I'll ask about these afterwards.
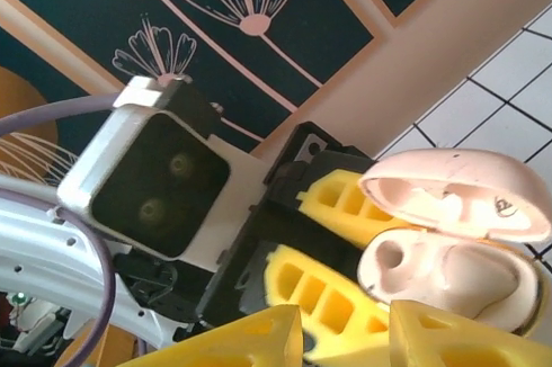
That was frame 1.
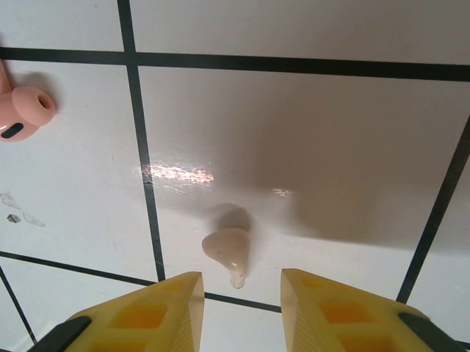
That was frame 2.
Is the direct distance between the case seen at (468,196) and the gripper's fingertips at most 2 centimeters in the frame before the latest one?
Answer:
no
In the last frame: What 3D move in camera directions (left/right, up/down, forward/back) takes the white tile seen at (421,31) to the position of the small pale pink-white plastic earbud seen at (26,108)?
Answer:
left: 11.5 centimeters; down: 1.3 centimeters; forward: 2.5 centimeters
